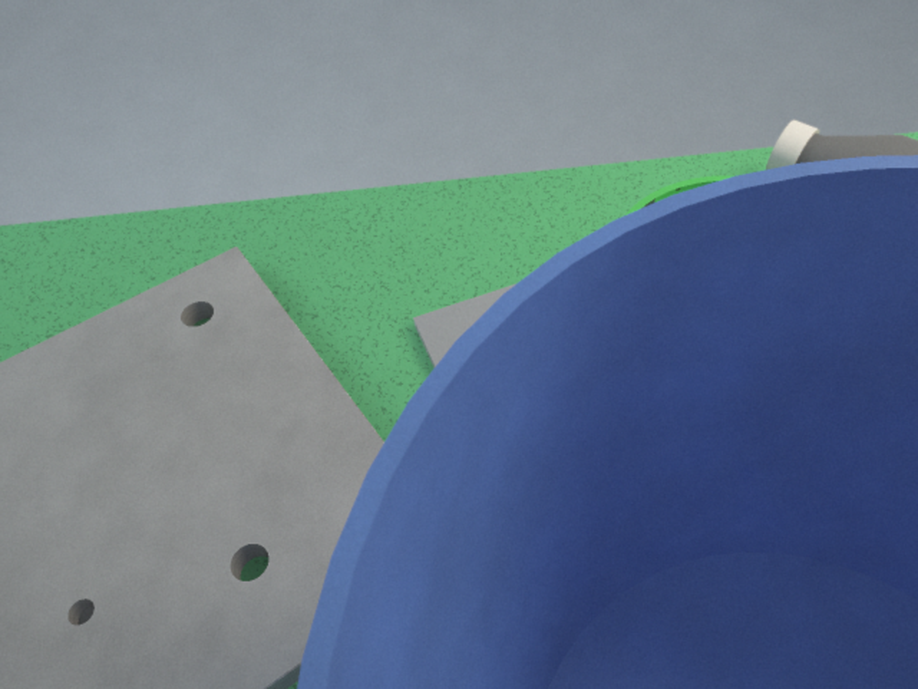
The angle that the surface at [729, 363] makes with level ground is 81 deg.
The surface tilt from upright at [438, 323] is 90 deg.
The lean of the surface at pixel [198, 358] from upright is 90 deg.
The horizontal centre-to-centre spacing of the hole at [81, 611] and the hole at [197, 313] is 5.7 inches.
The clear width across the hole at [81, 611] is 0.4 inches.
